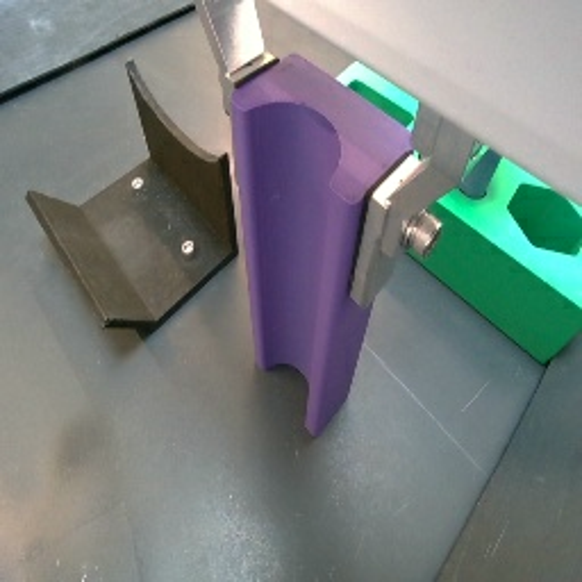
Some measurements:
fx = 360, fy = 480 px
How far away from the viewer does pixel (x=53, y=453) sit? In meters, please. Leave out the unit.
0.218
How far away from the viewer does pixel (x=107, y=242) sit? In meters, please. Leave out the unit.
0.284
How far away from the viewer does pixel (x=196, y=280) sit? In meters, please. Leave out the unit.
0.269
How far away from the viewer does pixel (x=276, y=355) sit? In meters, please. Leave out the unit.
0.237
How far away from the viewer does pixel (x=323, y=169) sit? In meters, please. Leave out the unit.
0.149
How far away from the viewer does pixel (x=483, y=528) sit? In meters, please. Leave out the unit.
0.190
